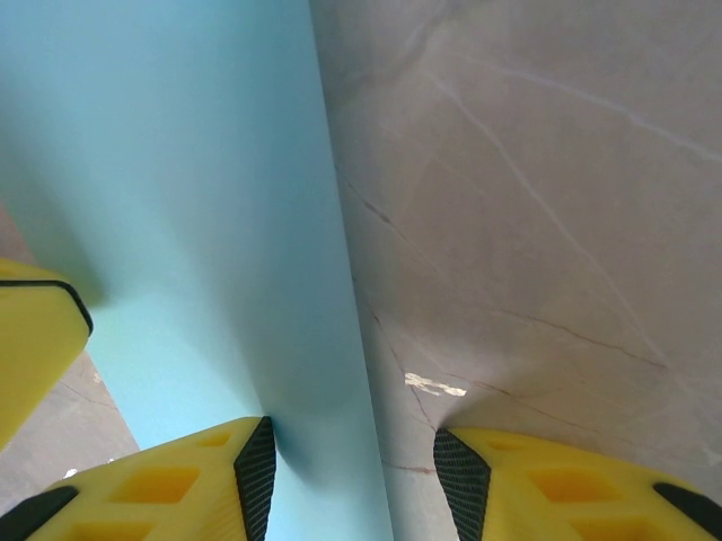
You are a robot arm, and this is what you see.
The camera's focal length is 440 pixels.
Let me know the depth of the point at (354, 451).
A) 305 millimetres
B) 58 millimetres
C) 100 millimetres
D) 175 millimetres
C
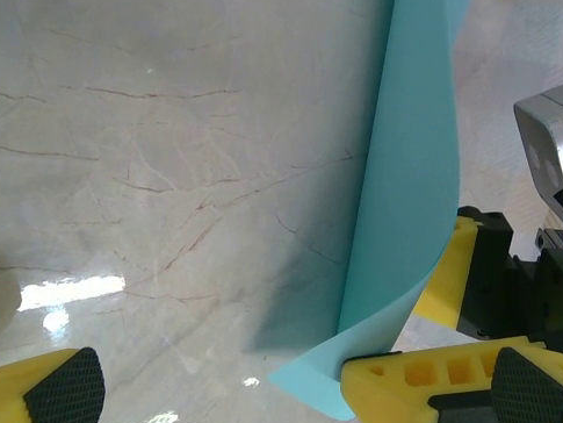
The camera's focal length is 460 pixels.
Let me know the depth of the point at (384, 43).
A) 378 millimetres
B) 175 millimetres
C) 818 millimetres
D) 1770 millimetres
B
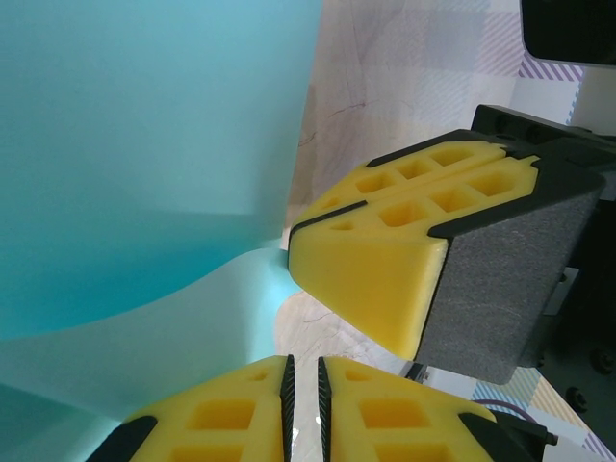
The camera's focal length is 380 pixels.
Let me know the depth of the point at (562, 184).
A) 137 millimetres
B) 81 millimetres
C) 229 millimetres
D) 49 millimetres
B
